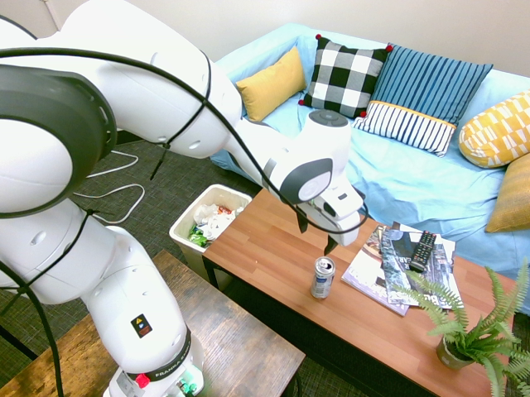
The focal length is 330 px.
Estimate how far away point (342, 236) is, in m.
0.651
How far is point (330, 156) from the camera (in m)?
0.555
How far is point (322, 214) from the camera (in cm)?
68.7
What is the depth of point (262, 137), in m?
0.577
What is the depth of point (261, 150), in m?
0.564
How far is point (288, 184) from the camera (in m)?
0.526
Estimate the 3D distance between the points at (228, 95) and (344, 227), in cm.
37.5
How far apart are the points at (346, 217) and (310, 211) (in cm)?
11.2
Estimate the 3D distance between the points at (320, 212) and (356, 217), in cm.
8.3
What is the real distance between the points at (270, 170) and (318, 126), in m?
0.106
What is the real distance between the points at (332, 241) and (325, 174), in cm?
22.3
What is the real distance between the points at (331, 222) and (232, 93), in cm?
39.3
